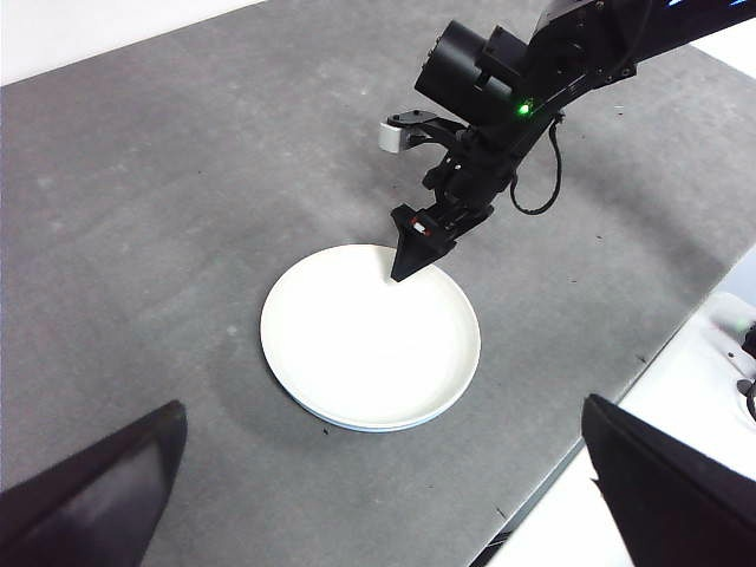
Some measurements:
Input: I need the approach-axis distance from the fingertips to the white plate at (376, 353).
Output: Around 34.4 centimeters.
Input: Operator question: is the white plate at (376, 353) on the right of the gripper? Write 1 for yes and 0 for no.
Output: 0
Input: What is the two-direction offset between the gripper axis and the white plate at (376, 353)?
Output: 1.1 centimeters left, then 16.7 centimeters down.
